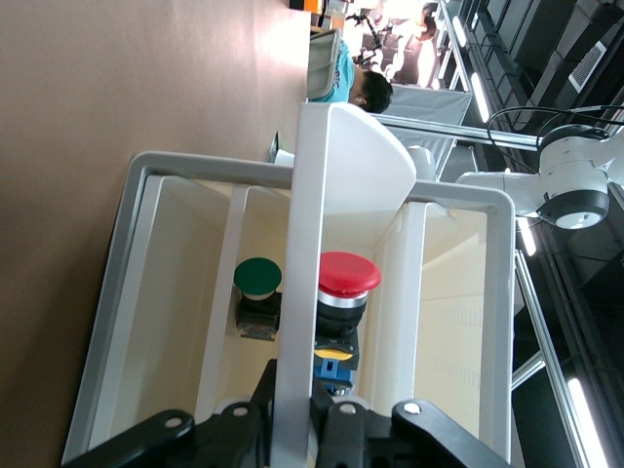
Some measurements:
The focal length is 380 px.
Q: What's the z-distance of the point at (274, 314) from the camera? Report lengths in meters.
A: around 0.324 m
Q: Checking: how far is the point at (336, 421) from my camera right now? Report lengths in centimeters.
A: around 10.7 cm
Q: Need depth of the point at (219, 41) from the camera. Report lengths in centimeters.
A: around 44.7 cm
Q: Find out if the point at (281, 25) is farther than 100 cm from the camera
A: no
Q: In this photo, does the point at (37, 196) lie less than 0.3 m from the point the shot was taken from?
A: yes
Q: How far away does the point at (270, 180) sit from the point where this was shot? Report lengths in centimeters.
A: around 28.6 cm
